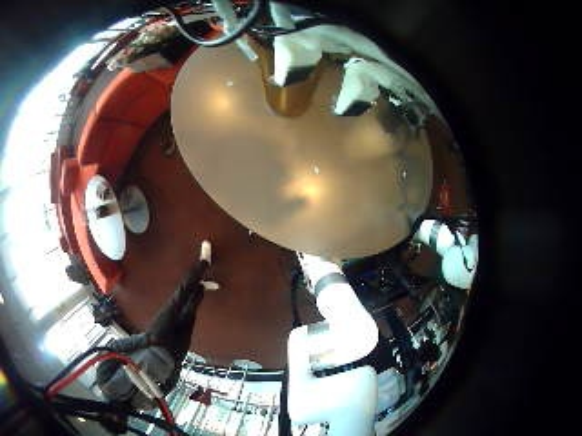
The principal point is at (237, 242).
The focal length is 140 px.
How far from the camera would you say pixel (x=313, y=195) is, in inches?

10.9 in

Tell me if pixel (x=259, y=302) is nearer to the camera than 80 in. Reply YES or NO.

YES

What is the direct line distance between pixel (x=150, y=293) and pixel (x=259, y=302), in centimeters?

183.1 cm

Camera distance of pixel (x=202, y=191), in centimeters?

115.9 cm

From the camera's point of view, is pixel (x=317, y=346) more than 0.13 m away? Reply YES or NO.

YES

